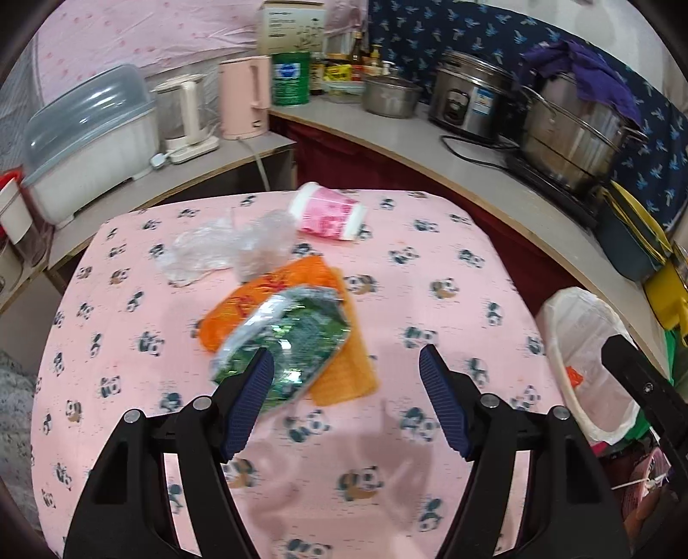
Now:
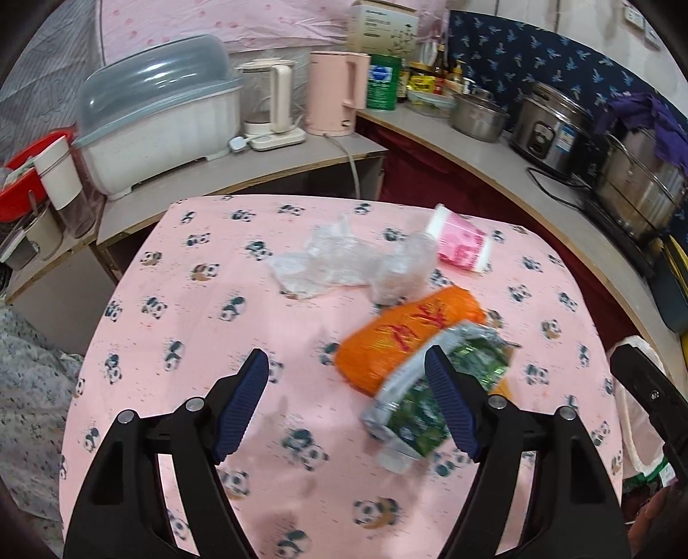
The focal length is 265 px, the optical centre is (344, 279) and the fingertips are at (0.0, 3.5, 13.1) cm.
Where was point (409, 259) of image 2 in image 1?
[255, 236]
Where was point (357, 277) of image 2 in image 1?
[222, 261]
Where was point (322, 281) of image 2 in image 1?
[193, 268]
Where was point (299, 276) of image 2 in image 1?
[174, 267]
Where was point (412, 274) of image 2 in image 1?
[258, 249]
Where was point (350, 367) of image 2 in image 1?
[203, 336]
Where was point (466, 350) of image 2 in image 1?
[300, 312]
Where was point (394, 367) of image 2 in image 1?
[231, 331]
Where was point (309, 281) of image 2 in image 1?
[182, 269]
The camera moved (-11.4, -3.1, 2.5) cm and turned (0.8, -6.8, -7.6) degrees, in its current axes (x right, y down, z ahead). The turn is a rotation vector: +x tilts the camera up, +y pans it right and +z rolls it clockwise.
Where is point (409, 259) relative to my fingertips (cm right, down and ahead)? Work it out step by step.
Match in image 1: (255, 236)
Lens distortion: small
Corrected for the turn = (255, 236) rotated by (-0.8, 6.8, 7.6) degrees = (295, 232)
Parallax in x = 295 - 409 = -114 px
Pixels from centre = 295 - 344 = -49 px
Depth = (focal length * move right - pixels from centre * move ahead) / parallax = (265 * (-11.4) - (-49) * 2.5) / (-114) = (-3021 - (-122.5)) / (-114) = -2898.5 / (-114) = 25.4 cm
Right of the camera = (x - centre x) * depth / focal length = (409 - 344) * 25.4 / 265 = 6.2 cm
Down from the camera = (y - centre y) * depth / focal length = (259 - 279) * 25.4 / 265 = -1.9 cm
From the fingertips = (right, down, depth) - fingertips = (6.2, -1.9, 25.4) - (0.0, 3.5, 13.1) = (6.2, -5.4, 12.3) cm
Between the fingers? no
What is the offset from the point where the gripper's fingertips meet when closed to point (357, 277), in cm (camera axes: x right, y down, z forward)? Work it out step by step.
Match in image 1: (222, 261)
Lens distortion: too large to triangulate
Depth by eye ~ 27.1 cm
Right of the camera = (x - centre x) * depth / focal length = (357 - 344) * 27.1 / 265 = 1.3 cm
Down from the camera = (y - centre y) * depth / focal length = (277 - 279) * 27.1 / 265 = -0.2 cm
From the fingertips = (right, down, depth) - fingertips = (1.3, -0.2, 27.1) - (0.0, 3.5, 13.1) = (1.3, -3.7, 14.0) cm
Between the fingers? no
